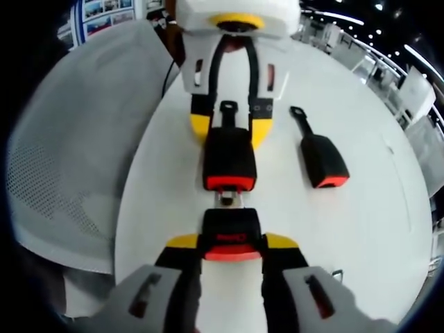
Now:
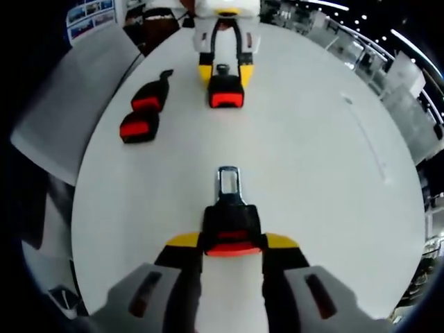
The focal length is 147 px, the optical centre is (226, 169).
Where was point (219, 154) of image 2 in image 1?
[323, 254]
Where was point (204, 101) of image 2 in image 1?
[299, 174]
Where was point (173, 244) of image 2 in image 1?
on the gripper
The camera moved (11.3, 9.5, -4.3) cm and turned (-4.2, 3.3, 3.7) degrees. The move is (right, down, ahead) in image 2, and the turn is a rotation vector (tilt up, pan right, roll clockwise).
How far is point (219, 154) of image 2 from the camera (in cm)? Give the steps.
Match in image 1: (323, 254)
Lens distortion: too large to triangulate
Estimated depth ≈ 17.1 cm
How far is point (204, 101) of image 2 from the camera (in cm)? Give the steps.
Match in image 1: (299, 174)
Lens distortion: too large to triangulate
Estimated depth ≈ 21.0 cm
